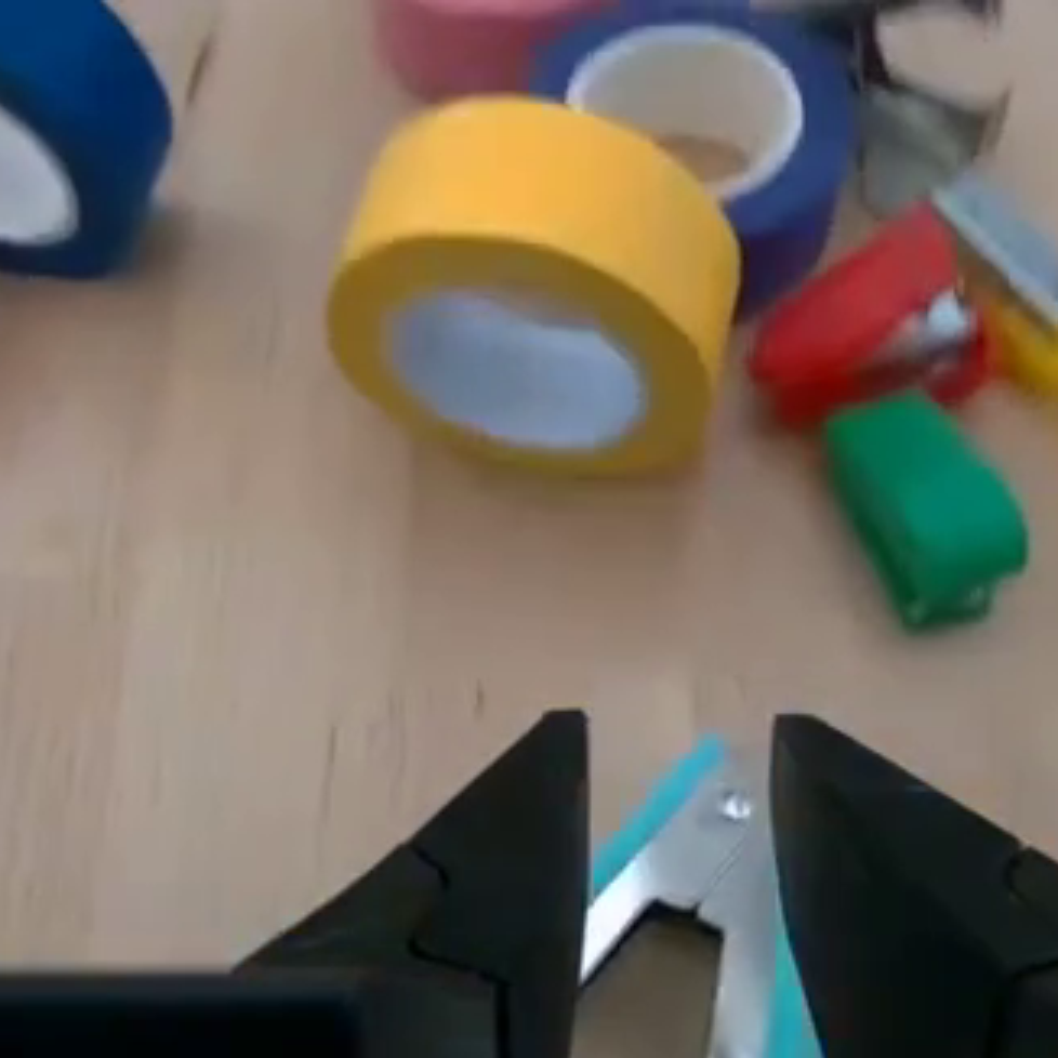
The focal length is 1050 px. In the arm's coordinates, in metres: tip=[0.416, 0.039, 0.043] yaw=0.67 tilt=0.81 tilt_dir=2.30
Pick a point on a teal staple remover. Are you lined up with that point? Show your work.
Teal staple remover: pixel (692, 884)
Spot straight below the gripper: (677, 860)
Offset right in the image ≈ 0.003 m
Offset up in the image ≈ -0.003 m
Image right, in the arm's axes = (cos(yaw), sin(yaw)) = (cos(0.67), sin(0.67)) = (0.784, 0.621)
Image up, in the arm's axes = (-sin(yaw), cos(yaw)) = (-0.621, 0.784)
Move = offset right * image right + offset up * image up = 0.003 * (0.784, 0.621) + (-0.003) * (-0.621, 0.784) = (0.004, 0.000) m
Goal = tip + move = (0.416, 0.039) + (0.004, 0.000) = (0.420, 0.039) m
Distance to move = sqrt(0.004^2 + 0.000^2) = 0.004 m
Lined up (within 0.02 m)? 0.004 < 0.02, so yes
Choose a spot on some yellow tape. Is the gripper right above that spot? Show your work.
Yellow tape: pixel (533, 287)
Spot straight below the gripper: (677, 860)
Offset right in the image ≈ -0.018 m
Offset up in the image ≈ 0.066 m
Image right, in the arm's axes = (cos(yaw), sin(yaw)) = (cos(0.67), sin(0.67)) = (0.784, 0.621)
Image up, in the arm's axes = (-sin(yaw), cos(yaw)) = (-0.621, 0.784)
Move = offset right * image right + offset up * image up = -0.018 * (0.784, 0.621) + 0.066 * (-0.621, 0.784) = (-0.055, 0.041) m
Goal = tip + move = (0.416, 0.039) + (-0.055, 0.041) = (0.361, 0.080) m
Distance to move = sqrt((-0.055)^2 + 0.041^2) = 0.069 m
Lined up (within 0.02 m)? 0.069 >= 0.02, so no
